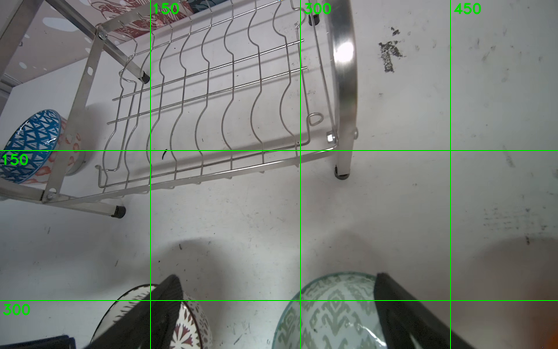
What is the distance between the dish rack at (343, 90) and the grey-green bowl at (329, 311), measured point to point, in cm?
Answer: 18.1 cm
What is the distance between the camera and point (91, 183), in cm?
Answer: 31.4 cm
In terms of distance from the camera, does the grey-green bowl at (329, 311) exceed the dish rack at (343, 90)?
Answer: yes
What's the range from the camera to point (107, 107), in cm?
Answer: 36.2 cm
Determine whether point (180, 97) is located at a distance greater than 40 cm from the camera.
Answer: no
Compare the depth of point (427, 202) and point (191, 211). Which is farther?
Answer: point (191, 211)
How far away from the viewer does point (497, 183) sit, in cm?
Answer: 17.9 cm
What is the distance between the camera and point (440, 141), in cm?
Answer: 20.2 cm
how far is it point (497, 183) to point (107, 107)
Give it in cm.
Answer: 56.2 cm
